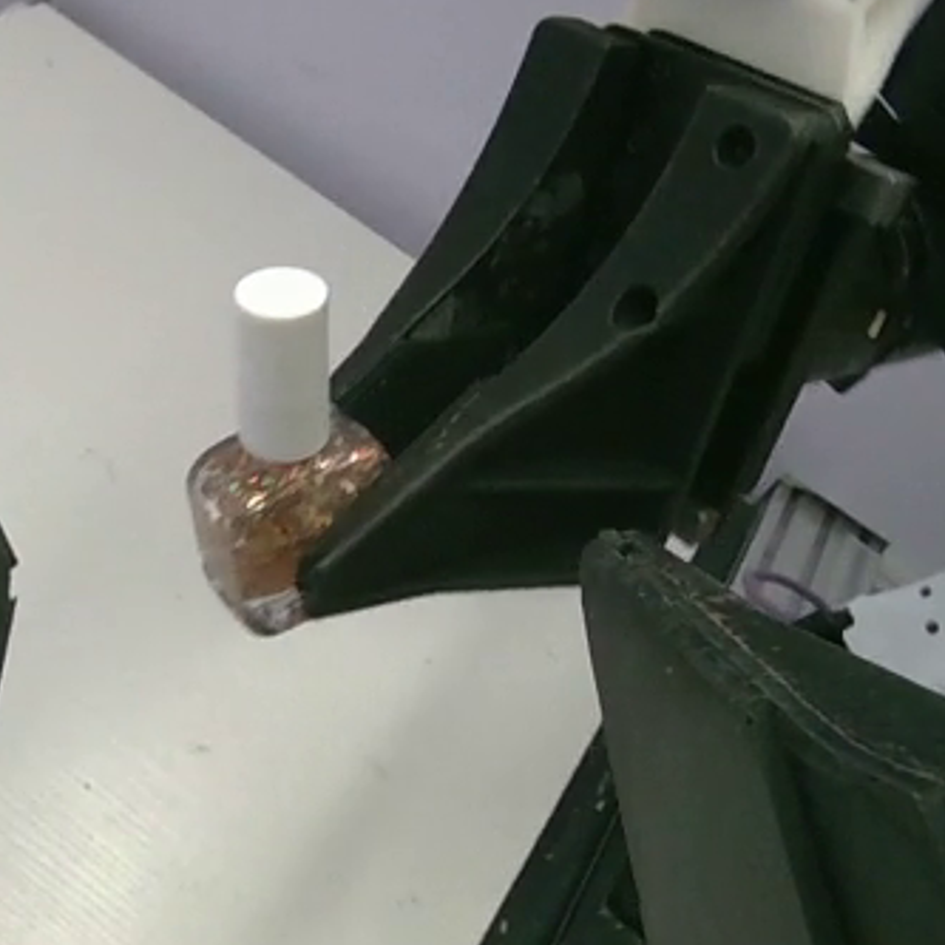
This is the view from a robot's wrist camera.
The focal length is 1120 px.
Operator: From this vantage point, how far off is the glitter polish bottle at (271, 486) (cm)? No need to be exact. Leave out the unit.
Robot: 20
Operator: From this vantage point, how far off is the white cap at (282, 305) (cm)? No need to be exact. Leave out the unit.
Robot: 18
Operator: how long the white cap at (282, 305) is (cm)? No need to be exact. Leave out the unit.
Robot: 3
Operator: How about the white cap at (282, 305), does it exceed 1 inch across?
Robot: No.
